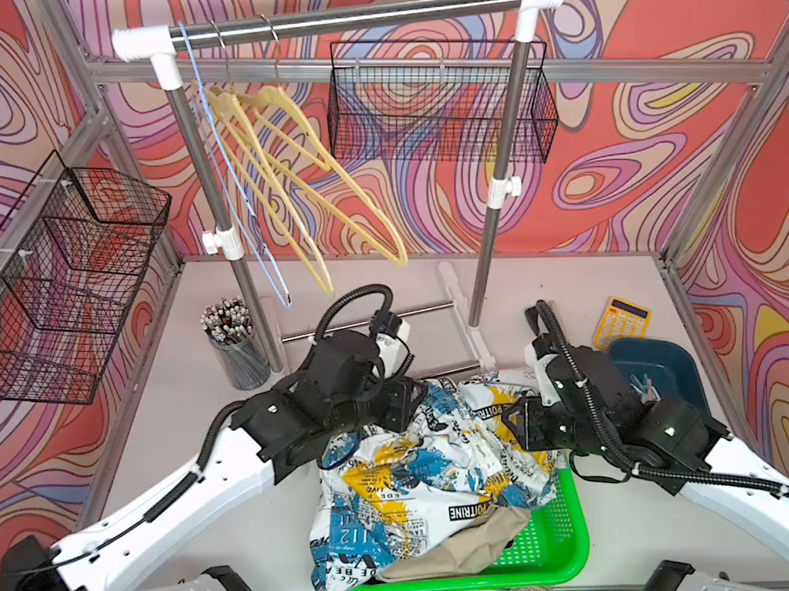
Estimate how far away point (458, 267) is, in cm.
116.4
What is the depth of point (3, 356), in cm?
69.5
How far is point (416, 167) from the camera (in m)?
1.093
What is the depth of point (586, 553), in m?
0.731
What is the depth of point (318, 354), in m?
0.550
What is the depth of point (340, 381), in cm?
55.7
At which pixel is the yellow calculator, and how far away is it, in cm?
(620, 319), 109.1 cm
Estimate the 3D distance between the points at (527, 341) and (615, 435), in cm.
54.8
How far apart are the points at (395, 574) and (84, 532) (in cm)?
43.4
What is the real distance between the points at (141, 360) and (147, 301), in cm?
14.0
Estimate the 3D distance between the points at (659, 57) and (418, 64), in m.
0.427
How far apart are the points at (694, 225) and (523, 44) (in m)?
0.777
